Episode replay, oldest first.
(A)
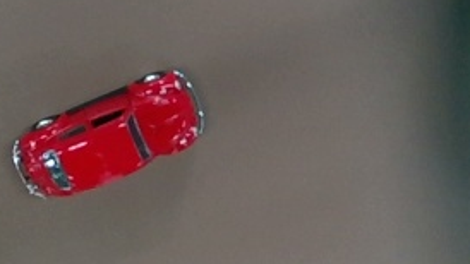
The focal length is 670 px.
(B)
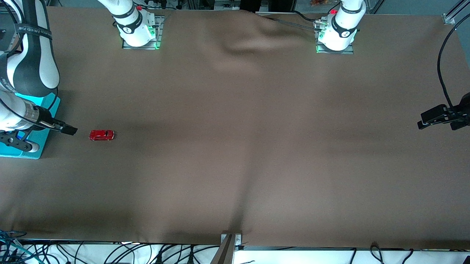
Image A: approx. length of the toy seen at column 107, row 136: 111 millimetres.
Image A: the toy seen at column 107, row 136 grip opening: 47 millimetres.
